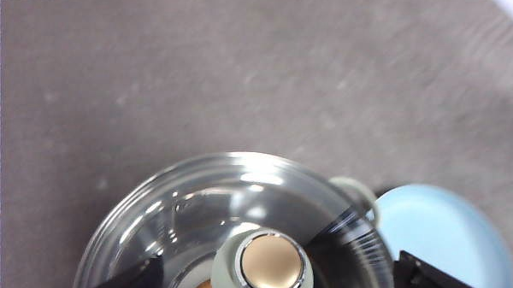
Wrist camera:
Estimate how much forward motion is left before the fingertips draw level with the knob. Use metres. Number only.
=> 0.099
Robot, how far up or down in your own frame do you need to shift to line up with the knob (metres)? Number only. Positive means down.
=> 0.063
